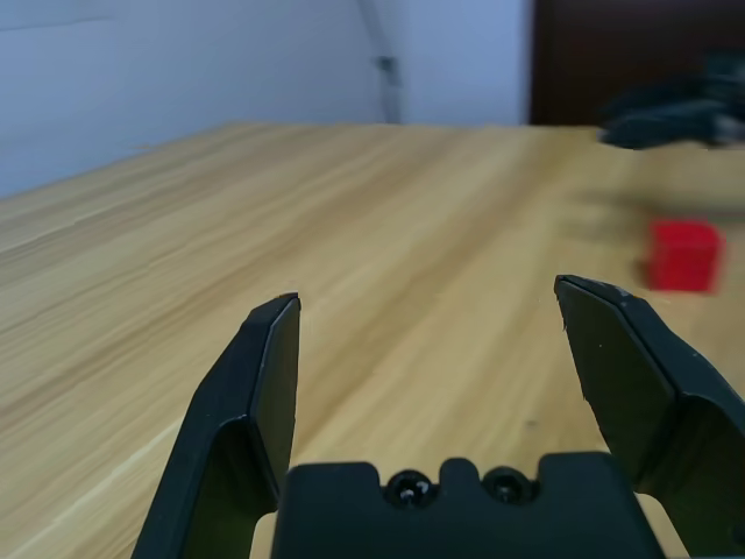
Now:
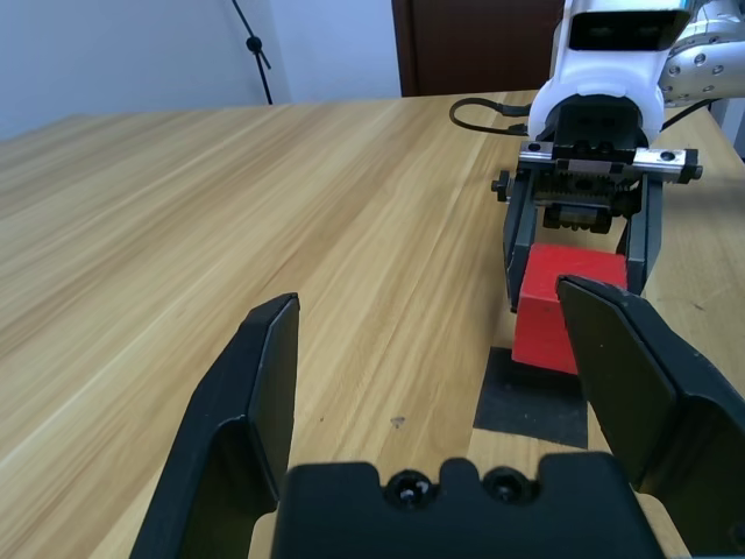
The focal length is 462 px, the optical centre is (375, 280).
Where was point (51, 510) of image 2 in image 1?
hidden
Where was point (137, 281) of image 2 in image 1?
[294, 275]
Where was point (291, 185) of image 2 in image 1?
[427, 204]
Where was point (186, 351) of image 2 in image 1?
[339, 339]
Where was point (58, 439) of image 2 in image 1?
hidden
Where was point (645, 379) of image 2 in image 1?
on the gripper
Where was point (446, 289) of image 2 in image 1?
hidden
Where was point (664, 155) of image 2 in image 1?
out of view
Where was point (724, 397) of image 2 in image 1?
on the gripper
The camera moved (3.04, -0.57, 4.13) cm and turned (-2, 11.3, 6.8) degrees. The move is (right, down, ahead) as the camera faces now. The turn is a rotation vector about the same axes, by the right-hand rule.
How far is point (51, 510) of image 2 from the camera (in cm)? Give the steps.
Match in image 1: hidden, so can't triangulate
Depth ≈ 20.3 cm
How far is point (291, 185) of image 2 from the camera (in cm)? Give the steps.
Match in image 1: (427, 204)
Lens distortion: small
Corrected for the turn = (427, 204) rotated by (2, -11.3, -6.8) degrees = (325, 187)
Disparity in x = 325 - 291 = 34 px
Pixels from centre = 325 - 375 = -50 px
Depth = (focal length * move right - pixels from centre * move ahead) / disparity = (462 * 3.04 - (-50) * 4.13) / 34 = (1404.48 - (-206.5)) / 34 = 1610.98 / 34 = 47.4 cm
